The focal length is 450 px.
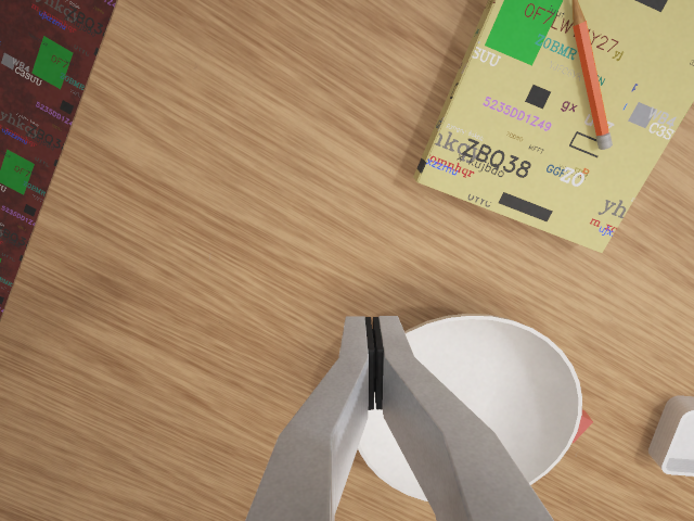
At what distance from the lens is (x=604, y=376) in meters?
0.409

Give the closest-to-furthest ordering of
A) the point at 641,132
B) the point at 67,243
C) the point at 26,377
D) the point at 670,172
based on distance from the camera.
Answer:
1. the point at 641,132
2. the point at 670,172
3. the point at 67,243
4. the point at 26,377

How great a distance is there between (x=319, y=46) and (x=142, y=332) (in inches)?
11.15

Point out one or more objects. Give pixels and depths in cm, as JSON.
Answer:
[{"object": "pencil", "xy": [590, 77], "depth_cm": 29.7}, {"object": "bowl", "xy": [495, 388], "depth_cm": 41.1}, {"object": "book", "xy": [542, 115], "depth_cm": 31.3}]

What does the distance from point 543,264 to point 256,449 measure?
321mm

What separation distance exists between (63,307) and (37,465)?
18.8 centimetres

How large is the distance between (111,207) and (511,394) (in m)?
0.381

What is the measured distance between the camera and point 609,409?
16.59 inches

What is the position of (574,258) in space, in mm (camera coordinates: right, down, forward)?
(188, -1, 372)

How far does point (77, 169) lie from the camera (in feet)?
1.160

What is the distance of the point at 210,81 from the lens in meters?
0.330

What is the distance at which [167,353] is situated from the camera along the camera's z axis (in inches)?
16.09

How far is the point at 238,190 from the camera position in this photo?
1.171 ft

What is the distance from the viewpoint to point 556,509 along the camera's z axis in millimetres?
464

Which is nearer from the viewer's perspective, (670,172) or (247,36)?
(247,36)

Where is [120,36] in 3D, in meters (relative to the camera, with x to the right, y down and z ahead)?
(-0.161, -0.160, 0.321)

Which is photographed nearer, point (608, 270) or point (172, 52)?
point (172, 52)

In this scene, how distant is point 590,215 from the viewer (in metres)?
0.336
